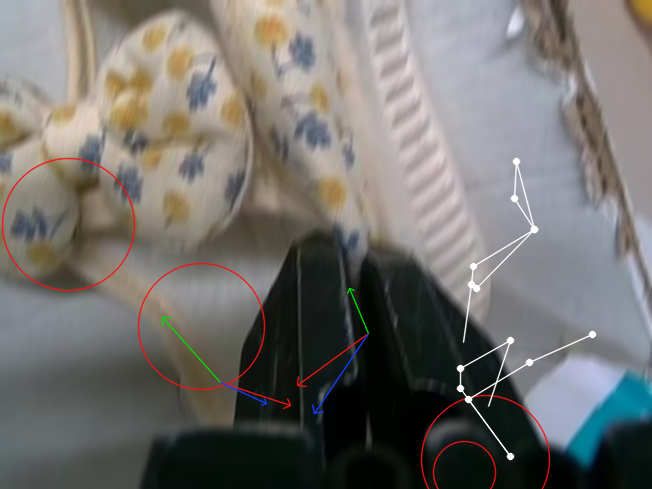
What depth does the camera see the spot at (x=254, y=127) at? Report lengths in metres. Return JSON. {"answer_m": 0.095}
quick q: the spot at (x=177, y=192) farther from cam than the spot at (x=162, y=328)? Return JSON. {"answer": false}
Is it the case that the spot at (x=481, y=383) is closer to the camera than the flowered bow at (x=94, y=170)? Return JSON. {"answer": true}
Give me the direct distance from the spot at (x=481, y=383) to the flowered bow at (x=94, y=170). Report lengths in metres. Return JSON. {"answer_m": 0.085}
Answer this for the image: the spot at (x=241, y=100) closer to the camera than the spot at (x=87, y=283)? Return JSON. {"answer": true}
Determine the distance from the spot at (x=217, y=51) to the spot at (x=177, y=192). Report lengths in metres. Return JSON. {"answer_m": 0.026}
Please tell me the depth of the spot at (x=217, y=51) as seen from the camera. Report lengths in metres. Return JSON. {"answer_m": 0.091}
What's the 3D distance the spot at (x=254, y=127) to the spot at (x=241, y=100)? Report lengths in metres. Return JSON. {"answer_m": 0.006}
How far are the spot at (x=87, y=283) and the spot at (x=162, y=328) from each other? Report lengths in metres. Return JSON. {"answer_m": 0.021}
